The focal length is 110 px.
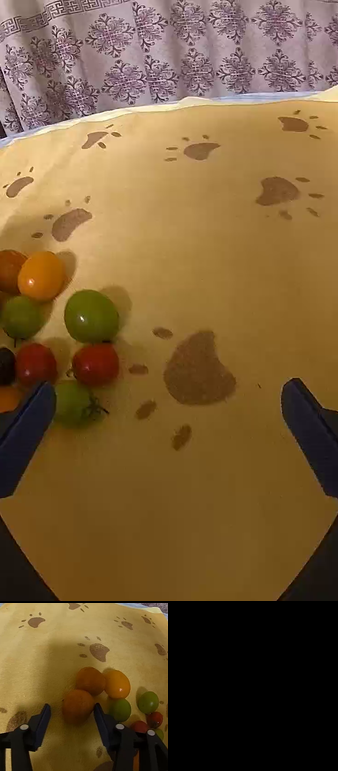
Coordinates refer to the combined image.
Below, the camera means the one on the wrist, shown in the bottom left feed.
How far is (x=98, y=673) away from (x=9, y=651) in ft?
0.488

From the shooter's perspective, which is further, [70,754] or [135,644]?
[135,644]

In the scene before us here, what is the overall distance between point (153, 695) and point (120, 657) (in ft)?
0.294

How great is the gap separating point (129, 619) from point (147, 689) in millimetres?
237

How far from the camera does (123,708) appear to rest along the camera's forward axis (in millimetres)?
121

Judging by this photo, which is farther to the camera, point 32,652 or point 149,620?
point 149,620

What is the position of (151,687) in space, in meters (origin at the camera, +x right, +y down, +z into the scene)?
(0.123, 0.003, 0.171)

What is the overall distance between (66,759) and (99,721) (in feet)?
0.192

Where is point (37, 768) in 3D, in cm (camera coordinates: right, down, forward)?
(-4.8, 9.2, 8.8)

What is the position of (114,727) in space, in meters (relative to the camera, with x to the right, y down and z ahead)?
(0.025, 0.032, 0.080)

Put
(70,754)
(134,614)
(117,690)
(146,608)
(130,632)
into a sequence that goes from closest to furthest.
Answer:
(70,754)
(117,690)
(130,632)
(134,614)
(146,608)

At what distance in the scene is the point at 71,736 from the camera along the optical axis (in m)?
0.115

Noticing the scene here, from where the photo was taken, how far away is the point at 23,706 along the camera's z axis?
115 millimetres

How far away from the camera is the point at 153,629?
0.275 metres

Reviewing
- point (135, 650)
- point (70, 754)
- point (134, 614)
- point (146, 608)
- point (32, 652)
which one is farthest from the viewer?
point (146, 608)

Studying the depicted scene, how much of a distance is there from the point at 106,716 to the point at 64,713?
0.043 metres

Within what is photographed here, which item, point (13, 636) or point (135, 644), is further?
point (135, 644)

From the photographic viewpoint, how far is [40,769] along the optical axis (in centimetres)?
8.9

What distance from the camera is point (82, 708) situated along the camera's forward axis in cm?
10.7

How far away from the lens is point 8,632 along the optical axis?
165 mm

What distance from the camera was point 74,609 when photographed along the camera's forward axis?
0.762 feet

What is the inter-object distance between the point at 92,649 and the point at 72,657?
4.2 cm

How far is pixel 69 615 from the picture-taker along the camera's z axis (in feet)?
0.714
